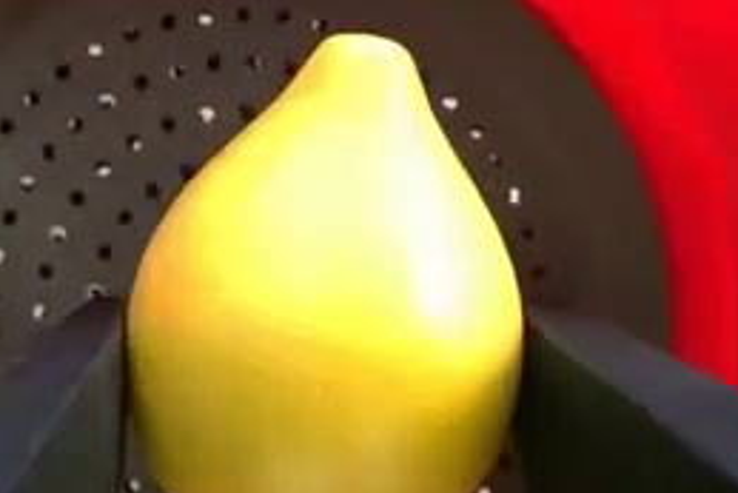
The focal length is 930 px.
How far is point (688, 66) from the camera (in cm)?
13.2
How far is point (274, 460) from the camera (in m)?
0.088
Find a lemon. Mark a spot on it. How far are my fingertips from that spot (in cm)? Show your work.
Where the fingertips would meet: at (337, 330), depth: about 10.9 cm
Lemon: at (323, 309), depth: about 8.4 cm
Forward = object depth - fingertip depth = 8.4 - 10.9 = -2.5 cm
Right of the fingertips: about -0.4 cm
Down from the fingertips: about -0.6 cm
Straight-line distance = sqrt(forward^2 + right^2 + down^2) = sqrt((-2.5)^2 + (-0.4)^2 + (-0.6)^2) = 2.6 cm
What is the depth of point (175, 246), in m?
0.096
